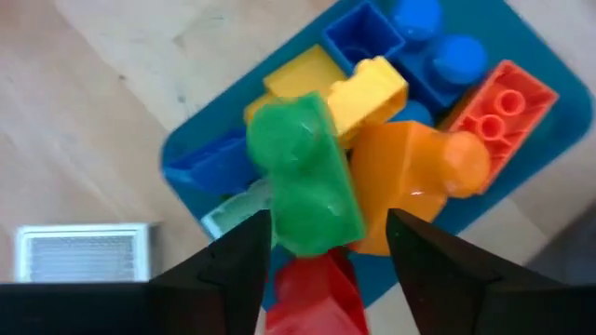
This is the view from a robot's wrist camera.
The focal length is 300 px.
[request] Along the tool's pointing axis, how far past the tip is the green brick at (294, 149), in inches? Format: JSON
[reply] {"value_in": 0.5}
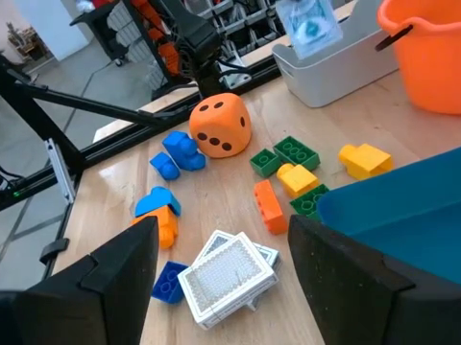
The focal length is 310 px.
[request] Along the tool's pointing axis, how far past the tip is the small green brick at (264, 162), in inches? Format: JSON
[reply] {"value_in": 12.7}
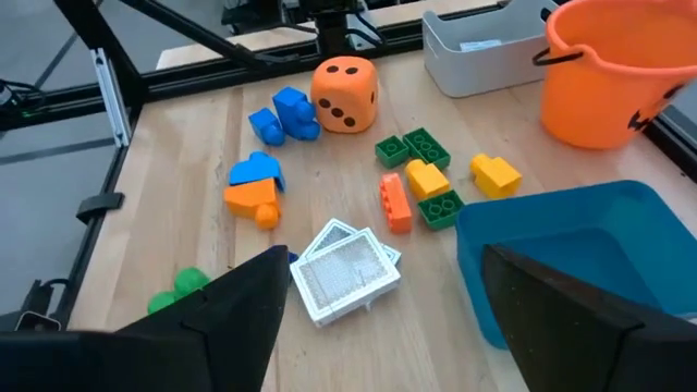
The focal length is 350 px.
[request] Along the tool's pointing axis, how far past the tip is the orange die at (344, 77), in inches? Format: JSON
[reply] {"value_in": 15.5}
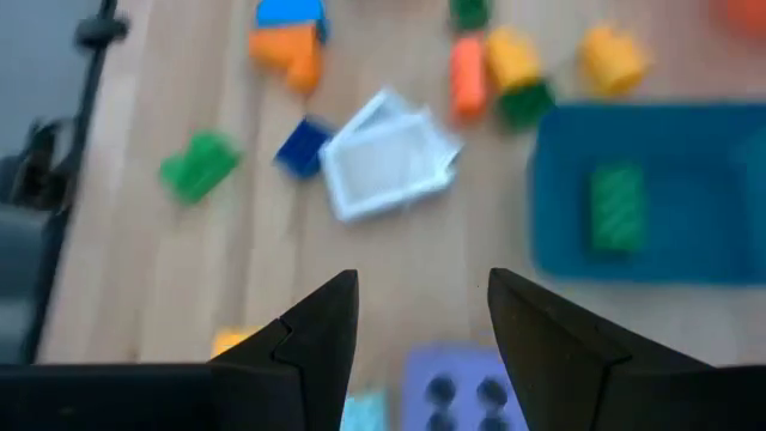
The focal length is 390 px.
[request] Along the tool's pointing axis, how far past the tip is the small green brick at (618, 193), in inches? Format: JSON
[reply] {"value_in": 7.3}
